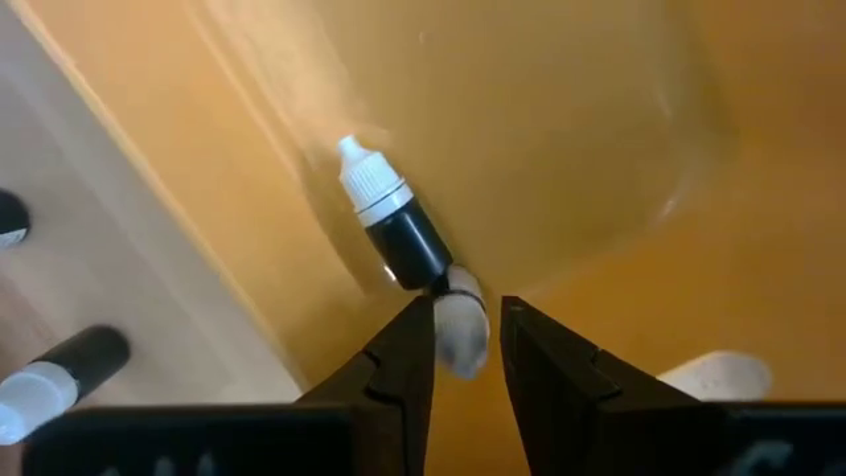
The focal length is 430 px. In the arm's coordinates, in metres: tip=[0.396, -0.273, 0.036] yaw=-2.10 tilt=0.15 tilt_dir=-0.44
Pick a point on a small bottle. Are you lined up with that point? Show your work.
Small bottle: at (391, 226)
Going straight down, the gripper lands at: (467, 298)
Offset right in the image: about -0.021 m
Offset up in the image: about 0.019 m
Image right, in the arm's axes = (cos(yaw), sin(yaw)) = (cos(-2.10), sin(-2.10)) = (-0.505, -0.863)
Image up, in the arm's axes = (-sin(yaw), cos(yaw)) = (0.863, -0.505)
Move = offset right * image right + offset up * image up = -0.021 * (-0.505, -0.863) + 0.019 * (0.863, -0.505) = (0.027, 0.009) m
New position = tip + move = (0.396, -0.273) + (0.027, 0.009) = (0.423, -0.264) m
Distance to move = sqrt(0.027^2 + 0.009^2) = 0.028 m
Lined up (within 0.02 m)? 0.028 >= 0.02, so no
